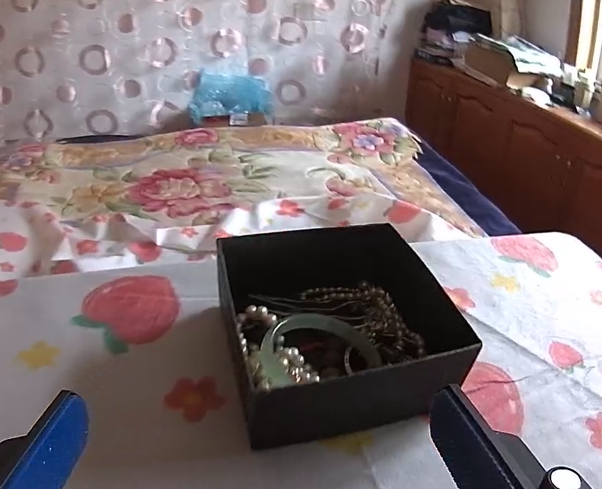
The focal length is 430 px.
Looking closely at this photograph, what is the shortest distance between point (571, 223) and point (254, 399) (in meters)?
1.509

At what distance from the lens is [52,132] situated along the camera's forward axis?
178.6cm

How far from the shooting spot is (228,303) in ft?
0.790

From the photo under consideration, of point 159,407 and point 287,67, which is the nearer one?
point 159,407

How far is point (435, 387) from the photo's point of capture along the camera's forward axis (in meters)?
0.221

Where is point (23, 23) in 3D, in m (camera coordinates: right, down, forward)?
(-1.231, -1.045, 1.463)

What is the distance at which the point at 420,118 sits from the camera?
7.117 ft

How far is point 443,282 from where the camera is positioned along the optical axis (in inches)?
13.80

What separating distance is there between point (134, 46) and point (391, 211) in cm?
151.6

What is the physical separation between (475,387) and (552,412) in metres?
0.062

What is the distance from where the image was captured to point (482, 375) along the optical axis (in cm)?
26.6

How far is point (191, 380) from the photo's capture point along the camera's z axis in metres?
0.247

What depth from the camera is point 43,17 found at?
148.6cm

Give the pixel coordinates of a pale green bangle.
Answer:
(296, 331)

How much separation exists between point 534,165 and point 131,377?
64.02 inches

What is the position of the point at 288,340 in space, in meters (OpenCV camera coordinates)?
(-0.007, 0.062, 0.272)

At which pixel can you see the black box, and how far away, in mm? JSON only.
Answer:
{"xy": [348, 376], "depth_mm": 190}

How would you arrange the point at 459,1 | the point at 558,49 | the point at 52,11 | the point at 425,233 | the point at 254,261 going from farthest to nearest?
1. the point at 459,1
2. the point at 558,49
3. the point at 52,11
4. the point at 425,233
5. the point at 254,261

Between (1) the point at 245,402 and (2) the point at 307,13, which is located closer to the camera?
(1) the point at 245,402
